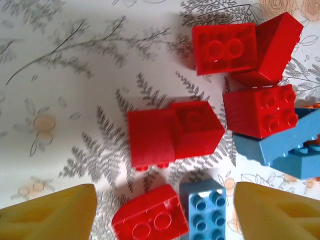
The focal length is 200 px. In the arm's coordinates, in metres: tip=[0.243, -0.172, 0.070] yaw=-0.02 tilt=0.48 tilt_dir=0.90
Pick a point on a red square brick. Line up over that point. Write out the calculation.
Red square brick: at (260, 110)
Where the gripper would land: (146, 165)
Error right in the image ~ 0.071 m
Error up in the image ~ 0.037 m
Image right, in the arm's axes = (cos(yaw), sin(yaw)) = (cos(-0.02), sin(-0.02)) = (1.000, -0.020)
Image up, in the arm's axes = (-sin(yaw), cos(yaw)) = (0.020, 1.000)
Move = error right * image right + error up * image up = 0.071 * (1.000, -0.020) + 0.037 * (0.020, 1.000) = (0.072, 0.036) m
New position = tip + move = (0.243, -0.172) + (0.072, 0.036) = (0.315, -0.136) m
Length of the move = sqrt(0.072**2 + 0.036**2) = 0.080 m
Already lined up (within 0.02 m)? 0.080 >= 0.02, so no
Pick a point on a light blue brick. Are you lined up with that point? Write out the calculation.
Light blue brick: at (202, 210)
Where the gripper would land: (146, 165)
Error right in the image ~ 0.039 m
Error up in the image ~ -0.035 m
Image right, in the arm's axes = (cos(yaw), sin(yaw)) = (cos(-0.02), sin(-0.02)) = (1.000, -0.020)
Image up, in the arm's axes = (-sin(yaw), cos(yaw)) = (0.020, 1.000)
Move = error right * image right + error up * image up = 0.039 * (1.000, -0.020) + (-0.035) * (0.020, 1.000) = (0.038, -0.036) m
New position = tip + move = (0.243, -0.172) + (0.038, -0.036) = (0.281, -0.208) m
Length of the move = sqrt(0.038**2 + (-0.036)**2) = 0.052 m
Lined up (within 0.02 m)? 0.052 >= 0.02, so no
